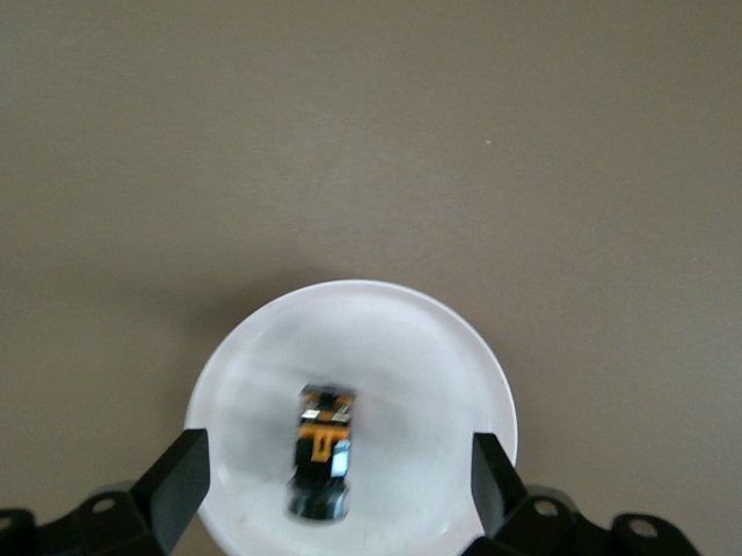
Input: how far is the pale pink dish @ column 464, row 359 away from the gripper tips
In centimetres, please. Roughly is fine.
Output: 11 cm
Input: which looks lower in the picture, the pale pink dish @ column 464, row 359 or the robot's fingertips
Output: the robot's fingertips
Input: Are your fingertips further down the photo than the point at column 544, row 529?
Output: no
